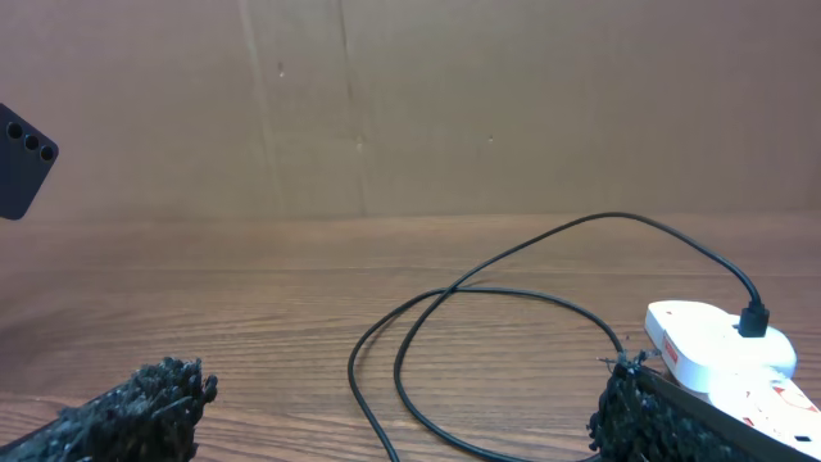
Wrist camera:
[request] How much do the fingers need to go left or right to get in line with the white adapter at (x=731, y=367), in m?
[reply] 0.208 m to the right
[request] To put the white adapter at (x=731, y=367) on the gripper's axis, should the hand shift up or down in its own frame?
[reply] down
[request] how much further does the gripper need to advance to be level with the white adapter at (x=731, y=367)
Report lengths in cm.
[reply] 13.3 cm
